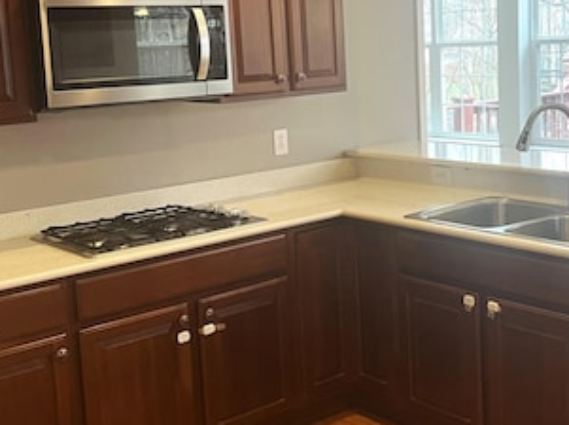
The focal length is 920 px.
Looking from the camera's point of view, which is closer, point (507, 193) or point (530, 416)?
point (530, 416)

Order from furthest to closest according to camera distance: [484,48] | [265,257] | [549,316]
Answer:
[484,48]
[265,257]
[549,316]

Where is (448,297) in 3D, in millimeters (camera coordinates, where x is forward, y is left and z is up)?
(3292, -595, -307)

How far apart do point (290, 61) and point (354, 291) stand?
0.99 meters

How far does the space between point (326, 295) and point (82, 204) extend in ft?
3.33

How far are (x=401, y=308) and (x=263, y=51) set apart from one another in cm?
116

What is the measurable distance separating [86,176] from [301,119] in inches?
42.8

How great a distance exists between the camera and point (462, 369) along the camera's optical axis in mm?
3293

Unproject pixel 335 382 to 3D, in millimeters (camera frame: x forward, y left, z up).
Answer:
(3755, -211, -690)

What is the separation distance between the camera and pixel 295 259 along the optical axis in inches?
140

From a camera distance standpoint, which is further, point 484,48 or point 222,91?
point 484,48

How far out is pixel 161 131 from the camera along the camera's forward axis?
12.4 feet

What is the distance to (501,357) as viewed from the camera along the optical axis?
3120 millimetres

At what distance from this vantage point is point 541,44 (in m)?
6.70

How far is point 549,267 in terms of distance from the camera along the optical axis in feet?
9.44

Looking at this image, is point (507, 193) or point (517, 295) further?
point (507, 193)

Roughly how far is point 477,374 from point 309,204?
1.02 metres

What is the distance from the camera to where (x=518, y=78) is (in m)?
6.78

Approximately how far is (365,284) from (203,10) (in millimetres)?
1251

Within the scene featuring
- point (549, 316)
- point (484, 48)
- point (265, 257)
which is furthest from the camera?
point (484, 48)

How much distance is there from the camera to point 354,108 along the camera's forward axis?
14.5ft

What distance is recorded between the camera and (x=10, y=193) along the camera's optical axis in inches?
135

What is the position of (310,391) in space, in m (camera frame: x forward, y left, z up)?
(3.68, -0.11, -0.71)
